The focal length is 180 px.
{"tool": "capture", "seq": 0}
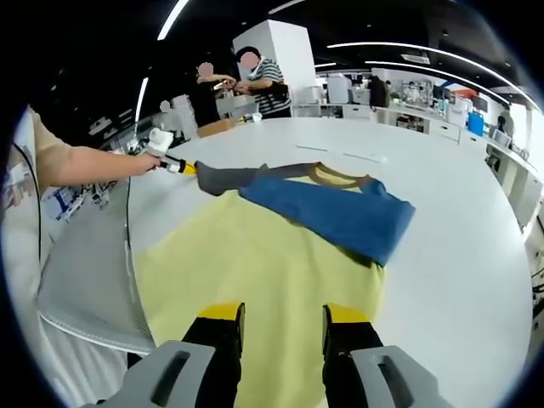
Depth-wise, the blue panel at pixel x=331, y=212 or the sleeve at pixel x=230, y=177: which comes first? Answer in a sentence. The blue panel is closer.
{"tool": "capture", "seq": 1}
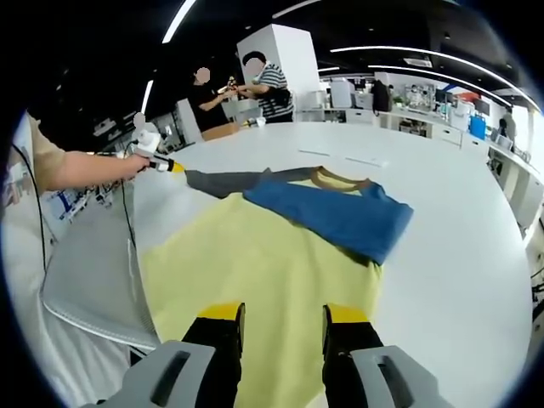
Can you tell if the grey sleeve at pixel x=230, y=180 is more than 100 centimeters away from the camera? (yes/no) No
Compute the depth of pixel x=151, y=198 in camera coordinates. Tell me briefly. 53.5 centimeters, roughly.
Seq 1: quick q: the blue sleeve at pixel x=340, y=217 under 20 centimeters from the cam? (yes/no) No
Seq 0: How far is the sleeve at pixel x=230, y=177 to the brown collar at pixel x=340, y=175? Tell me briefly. Somewhere around 26.8 centimeters.
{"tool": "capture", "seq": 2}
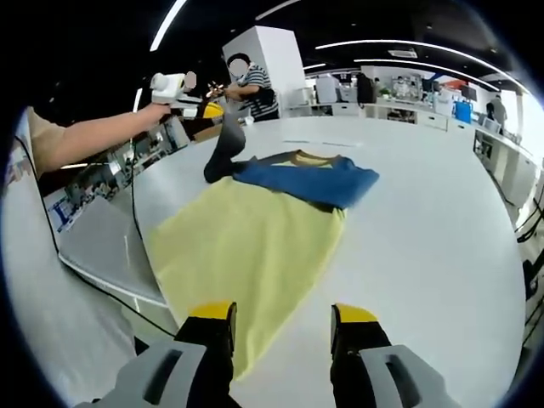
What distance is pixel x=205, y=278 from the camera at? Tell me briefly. 20.1 centimeters or so.
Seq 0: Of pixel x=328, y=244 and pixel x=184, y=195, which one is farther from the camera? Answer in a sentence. It's pixel x=184, y=195.
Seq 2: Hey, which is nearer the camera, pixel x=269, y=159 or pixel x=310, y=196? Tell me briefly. Should be pixel x=310, y=196.
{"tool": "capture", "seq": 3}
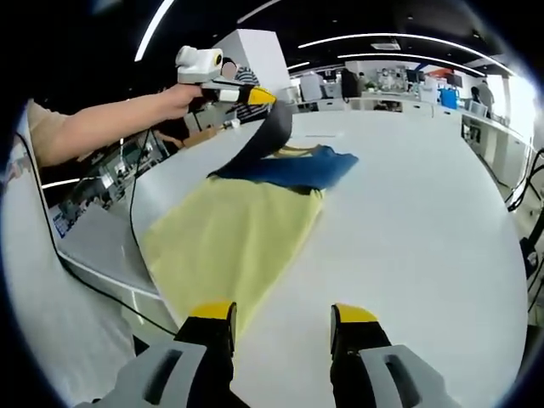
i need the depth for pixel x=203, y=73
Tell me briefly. 19.9 centimeters or so.
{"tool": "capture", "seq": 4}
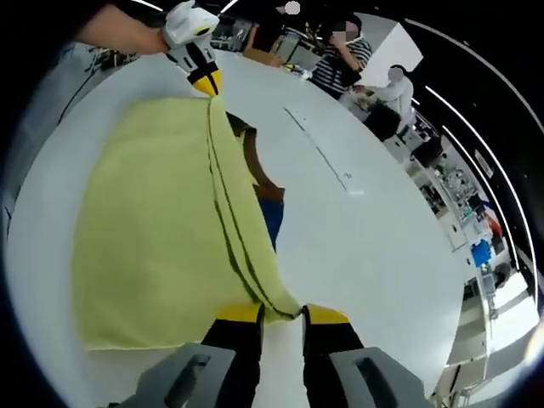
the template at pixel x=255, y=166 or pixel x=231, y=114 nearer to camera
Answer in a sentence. The template at pixel x=255, y=166 is in front.
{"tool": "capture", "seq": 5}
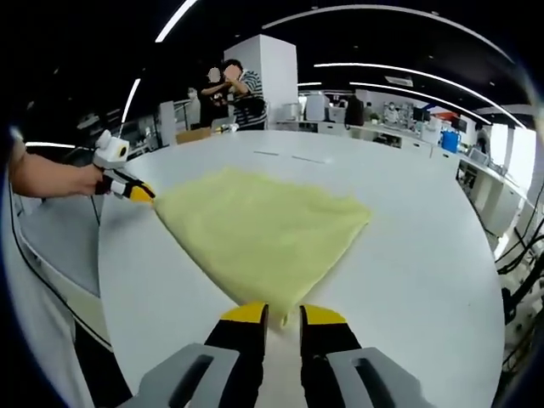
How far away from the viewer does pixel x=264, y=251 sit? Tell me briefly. About 18.4 centimeters.
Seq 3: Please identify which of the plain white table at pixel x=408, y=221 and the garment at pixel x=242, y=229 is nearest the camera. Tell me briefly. Should be the plain white table.
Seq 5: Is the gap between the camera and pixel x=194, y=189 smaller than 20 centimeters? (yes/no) No
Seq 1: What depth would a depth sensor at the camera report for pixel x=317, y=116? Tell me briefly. Looks like 261.6 centimeters.
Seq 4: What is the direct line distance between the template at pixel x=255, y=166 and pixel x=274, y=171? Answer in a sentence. I'd say 2.9 centimeters.
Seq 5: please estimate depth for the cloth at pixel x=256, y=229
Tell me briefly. Around 22.0 centimeters.
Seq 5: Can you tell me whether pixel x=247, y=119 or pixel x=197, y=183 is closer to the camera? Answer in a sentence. Pixel x=197, y=183 is closer.
